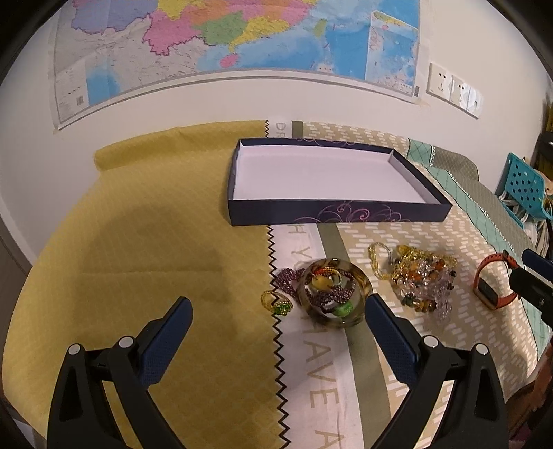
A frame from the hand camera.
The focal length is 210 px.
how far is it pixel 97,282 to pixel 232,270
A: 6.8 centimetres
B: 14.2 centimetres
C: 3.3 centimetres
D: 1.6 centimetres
B
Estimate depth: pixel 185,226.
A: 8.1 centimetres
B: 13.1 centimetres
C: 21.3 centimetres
C
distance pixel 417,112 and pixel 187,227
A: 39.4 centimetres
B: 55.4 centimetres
B
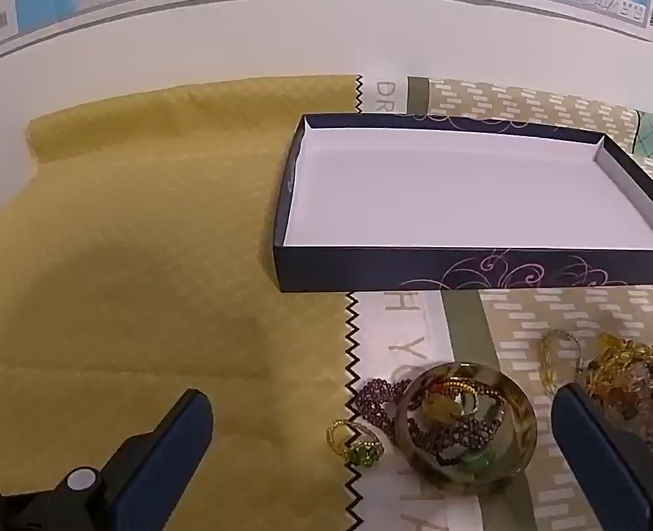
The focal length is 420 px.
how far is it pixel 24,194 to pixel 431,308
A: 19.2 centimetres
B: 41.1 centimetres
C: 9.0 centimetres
B
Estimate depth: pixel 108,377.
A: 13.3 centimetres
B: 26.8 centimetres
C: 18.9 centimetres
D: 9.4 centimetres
C
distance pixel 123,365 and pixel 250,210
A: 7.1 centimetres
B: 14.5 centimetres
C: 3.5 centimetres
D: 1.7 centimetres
B
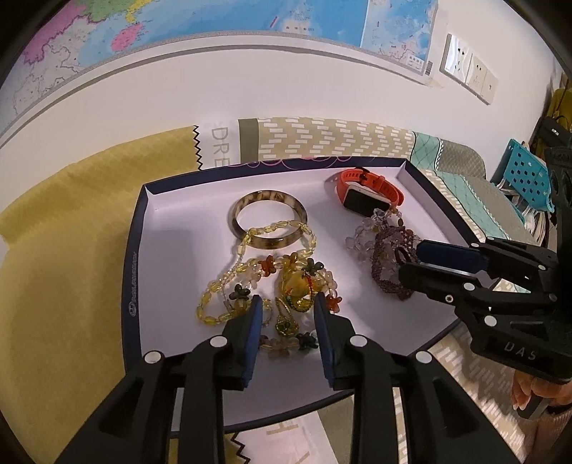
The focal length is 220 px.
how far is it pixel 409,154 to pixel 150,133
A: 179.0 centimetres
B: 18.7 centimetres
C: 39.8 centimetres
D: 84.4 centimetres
C
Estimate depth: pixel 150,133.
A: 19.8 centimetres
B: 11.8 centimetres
A
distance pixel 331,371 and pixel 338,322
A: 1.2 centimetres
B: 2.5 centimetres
B
